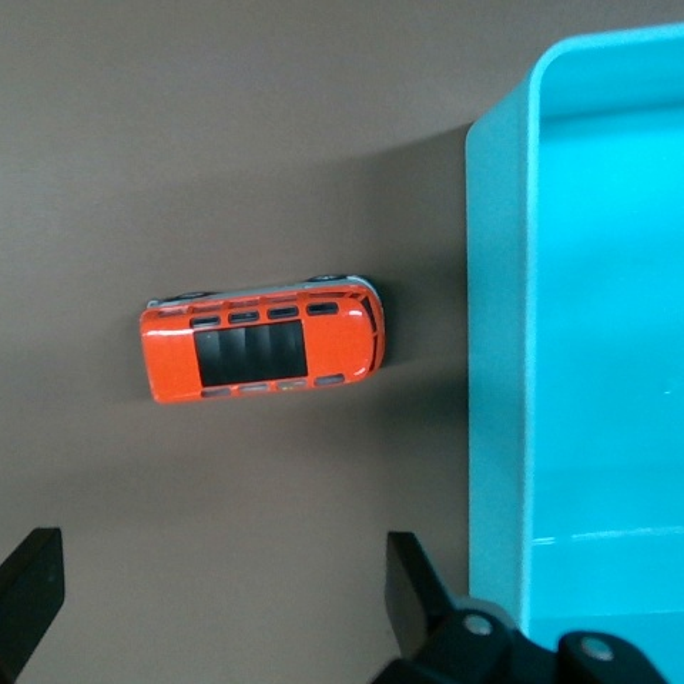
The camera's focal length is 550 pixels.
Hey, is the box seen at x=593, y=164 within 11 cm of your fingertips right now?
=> No
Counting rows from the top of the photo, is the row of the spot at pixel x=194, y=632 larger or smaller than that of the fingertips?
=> Larger
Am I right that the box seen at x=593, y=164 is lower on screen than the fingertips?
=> No
